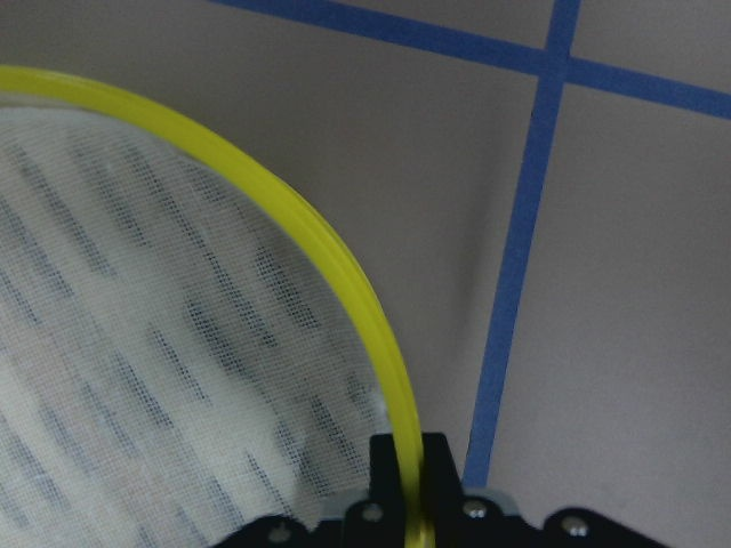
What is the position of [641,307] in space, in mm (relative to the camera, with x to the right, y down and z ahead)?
(105, 14, 205)

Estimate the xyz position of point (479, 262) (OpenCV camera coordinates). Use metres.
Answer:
(0.040, -0.003, 0.199)

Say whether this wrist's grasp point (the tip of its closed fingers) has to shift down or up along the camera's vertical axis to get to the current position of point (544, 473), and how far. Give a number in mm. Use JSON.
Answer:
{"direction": "down", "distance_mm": 19}

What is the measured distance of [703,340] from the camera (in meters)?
0.208

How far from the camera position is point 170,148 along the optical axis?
14.9cm

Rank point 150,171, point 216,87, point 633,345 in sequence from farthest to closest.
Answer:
point 633,345 > point 216,87 > point 150,171

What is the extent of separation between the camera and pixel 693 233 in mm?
205

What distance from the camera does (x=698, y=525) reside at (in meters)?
0.213

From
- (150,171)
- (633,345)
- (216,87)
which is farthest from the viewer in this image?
(633,345)

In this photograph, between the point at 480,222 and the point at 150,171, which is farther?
the point at 480,222

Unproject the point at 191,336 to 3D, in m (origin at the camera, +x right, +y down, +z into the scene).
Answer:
(-0.056, 0.020, 0.162)

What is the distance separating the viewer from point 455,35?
19.2cm

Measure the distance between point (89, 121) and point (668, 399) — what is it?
225 millimetres

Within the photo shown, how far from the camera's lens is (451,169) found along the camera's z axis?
19.5 centimetres

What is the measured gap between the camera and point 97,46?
0.178 meters

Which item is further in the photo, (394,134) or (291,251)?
(394,134)

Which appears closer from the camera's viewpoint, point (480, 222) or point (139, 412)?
point (139, 412)

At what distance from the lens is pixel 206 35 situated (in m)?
0.181

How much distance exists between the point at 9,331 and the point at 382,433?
117mm

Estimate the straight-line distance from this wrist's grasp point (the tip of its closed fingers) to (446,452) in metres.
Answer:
0.021

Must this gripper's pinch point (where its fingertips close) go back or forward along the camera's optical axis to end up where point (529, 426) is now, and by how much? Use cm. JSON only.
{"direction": "forward", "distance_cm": 4.5}

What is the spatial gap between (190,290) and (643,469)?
0.609 feet

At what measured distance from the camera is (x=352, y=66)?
18.7 cm

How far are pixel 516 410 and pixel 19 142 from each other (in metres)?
0.188

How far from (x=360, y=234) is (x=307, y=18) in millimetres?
77

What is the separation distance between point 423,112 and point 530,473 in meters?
0.144

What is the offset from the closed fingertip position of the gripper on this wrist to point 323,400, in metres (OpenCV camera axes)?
(-0.026, -0.021, 0.001)
